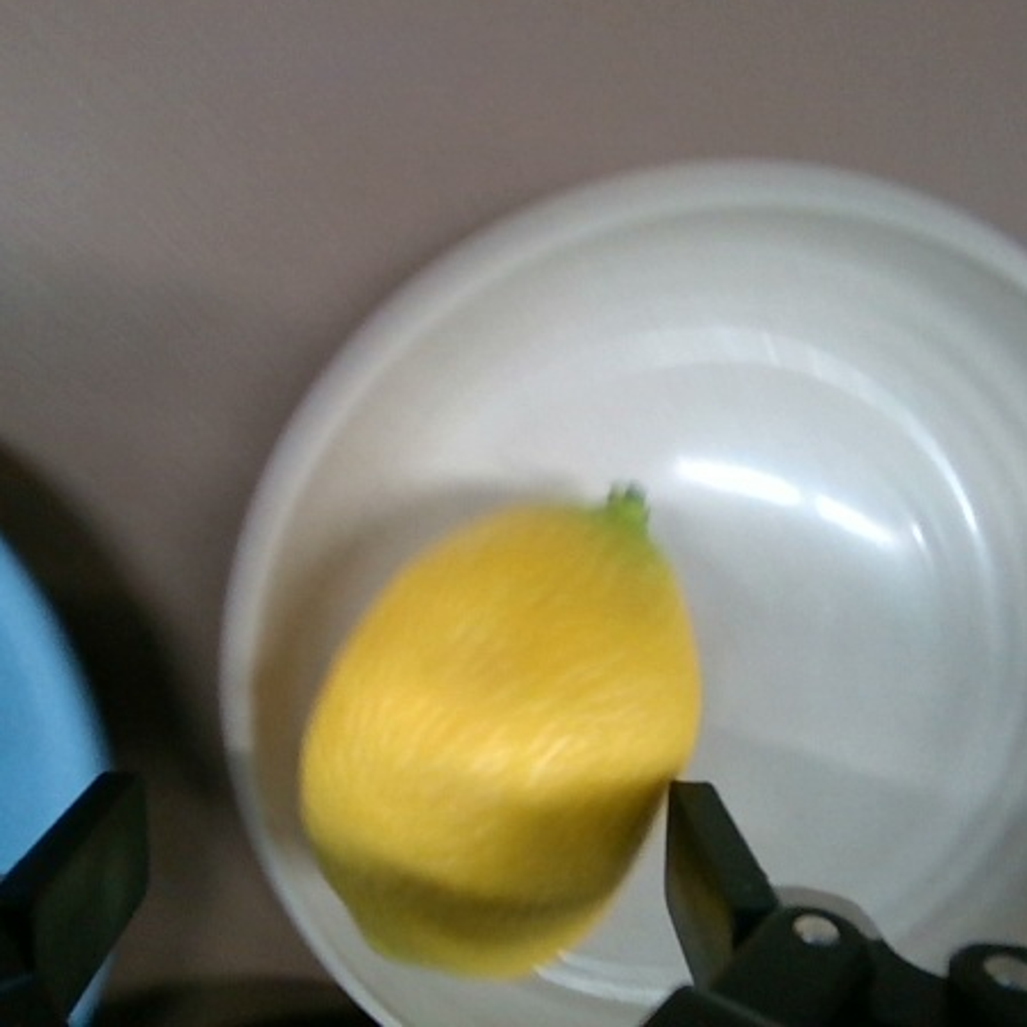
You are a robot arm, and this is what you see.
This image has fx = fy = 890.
will need to grip the lemon, how wide is it
(Unit: centimeters) Tell me briefly.
Answer:
I'd say 5.9 centimeters.
Roughly how long would you say the lemon is, in centimeters? Tell me briefly.
Answer:
I'd put the lemon at 9.3 centimeters.
From this vantage point, how far off is the lemon, in centimeters? Tell me briefly.
Answer:
About 14.0 centimeters from the camera.
